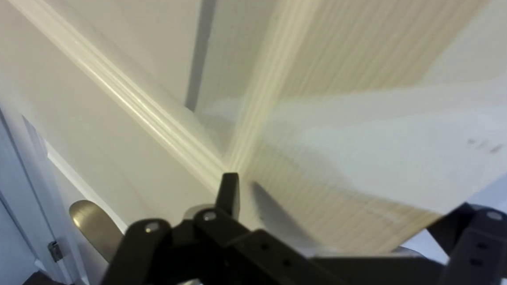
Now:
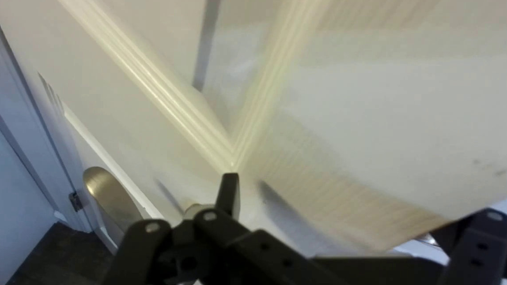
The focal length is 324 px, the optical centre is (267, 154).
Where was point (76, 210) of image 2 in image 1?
[55, 261]
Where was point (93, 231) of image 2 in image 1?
[74, 283]
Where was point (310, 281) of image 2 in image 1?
on the gripper
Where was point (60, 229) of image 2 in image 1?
[40, 279]
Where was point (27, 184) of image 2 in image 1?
[8, 230]
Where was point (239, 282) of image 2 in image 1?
on the gripper
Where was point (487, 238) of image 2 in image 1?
on the gripper
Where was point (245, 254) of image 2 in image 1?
on the gripper
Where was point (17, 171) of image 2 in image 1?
out of view
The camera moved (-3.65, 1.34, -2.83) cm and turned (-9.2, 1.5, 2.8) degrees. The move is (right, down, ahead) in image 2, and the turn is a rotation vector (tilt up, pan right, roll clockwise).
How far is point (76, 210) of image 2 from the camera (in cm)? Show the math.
In image 1: (55, 261)
Lens distortion: small
Corrected for the turn = (55, 261) rotated by (9.2, -1.5, -2.8) degrees = (56, 217)
Disparity in x = 56 - 76 = -20 px
Pixels from centre = 56 - 267 = -211 px
Depth = (focal length * move right - pixels from centre * move ahead) / disparity = (324 * (-3.65) - (-211) * (-2.83)) / (-20) = (-1182.6 - 597.13) / (-20) = -1779.73 / (-20) = 89.0 cm
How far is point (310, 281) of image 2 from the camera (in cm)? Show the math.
In image 1: it moves with the camera, so can't triangulate
Depth ~ 7.7 cm
